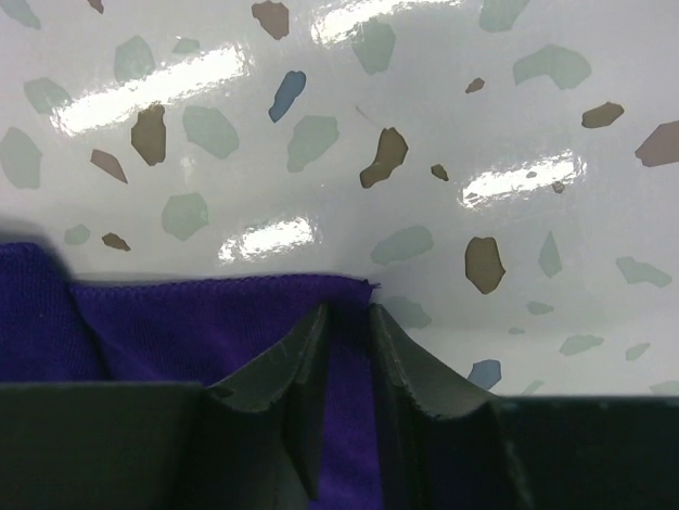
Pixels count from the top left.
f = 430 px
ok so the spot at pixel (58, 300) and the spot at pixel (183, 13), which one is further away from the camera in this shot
The spot at pixel (58, 300).

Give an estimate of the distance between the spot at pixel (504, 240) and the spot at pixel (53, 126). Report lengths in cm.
14.9 centimeters.

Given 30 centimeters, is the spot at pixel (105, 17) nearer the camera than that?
Yes.

